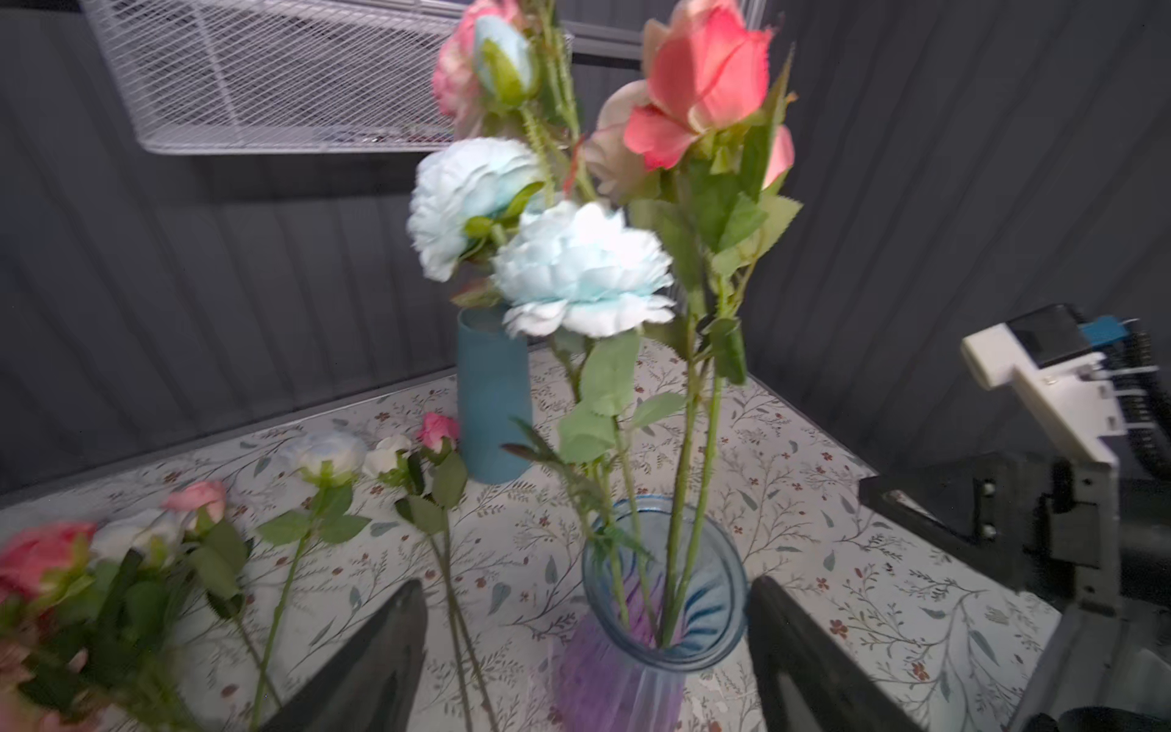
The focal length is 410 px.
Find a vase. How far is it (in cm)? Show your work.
Pixel: (494, 390)
Endpoints: (457, 397), (531, 394)
Apparent size = √((531 - 457)² + (397 - 394)²) = 74 px
Real size ≈ 8.4 cm
Depth = focal length × real size / apparent size = 410 × 8.4 / 74 = 46.5 cm
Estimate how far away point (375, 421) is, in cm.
60.3
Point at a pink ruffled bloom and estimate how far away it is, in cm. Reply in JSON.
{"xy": [205, 494], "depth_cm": 44.4}
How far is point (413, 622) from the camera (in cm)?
8.6
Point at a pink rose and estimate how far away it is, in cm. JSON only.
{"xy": [441, 428], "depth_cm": 54.2}
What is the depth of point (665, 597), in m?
0.28
